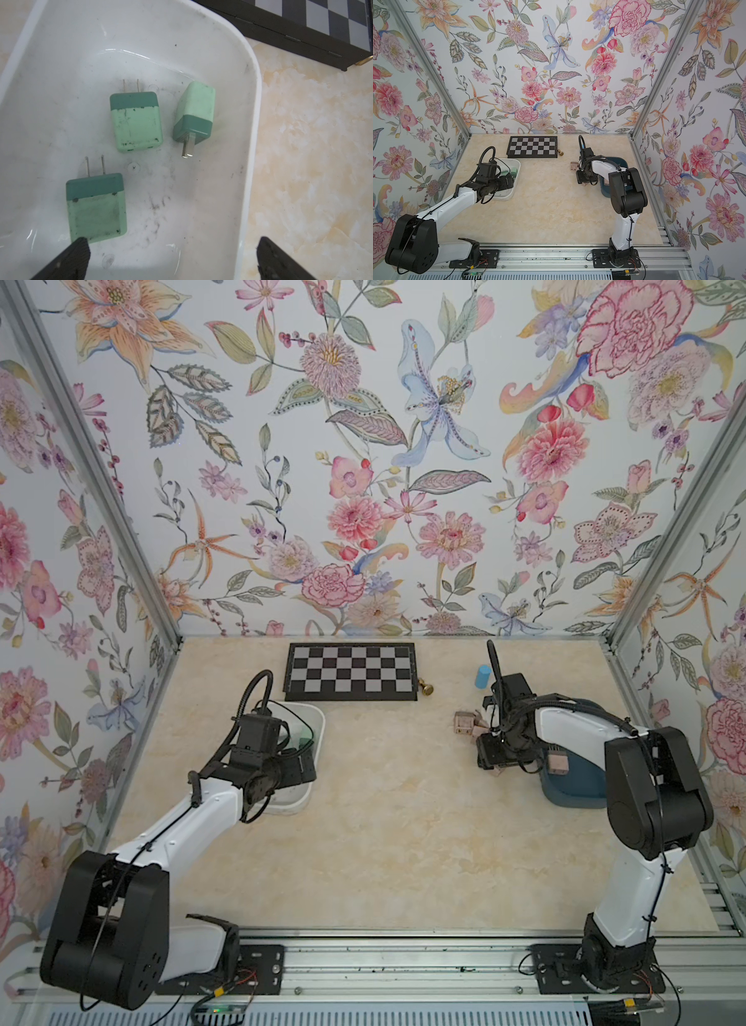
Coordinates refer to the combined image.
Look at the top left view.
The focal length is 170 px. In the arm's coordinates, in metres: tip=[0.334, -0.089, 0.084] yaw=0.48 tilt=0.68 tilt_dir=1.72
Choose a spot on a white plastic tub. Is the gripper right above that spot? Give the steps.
White plastic tub: pixel (253, 107)
Going straight down, the gripper lands at: (155, 221)
Gap right in the picture: about 0.064 m
Gap up in the picture: about 0.087 m
Picture right, in the arm's axes = (cos(yaw), sin(yaw)) = (cos(0.48), sin(0.48)) = (0.887, 0.462)
Picture up, in the arm's axes = (-sin(yaw), cos(yaw)) = (-0.462, 0.887)
Move = gap right * picture right + gap up * picture up = 0.064 * (0.887, 0.462) + 0.087 * (-0.462, 0.887) = (0.017, 0.107) m
Target = tip + move = (0.334, -0.089) + (0.017, 0.107) = (0.351, 0.018) m
Length of the move = sqrt(0.017^2 + 0.107^2) = 0.108 m
Lined up (within 0.02 m)? 0.108 >= 0.02, so no
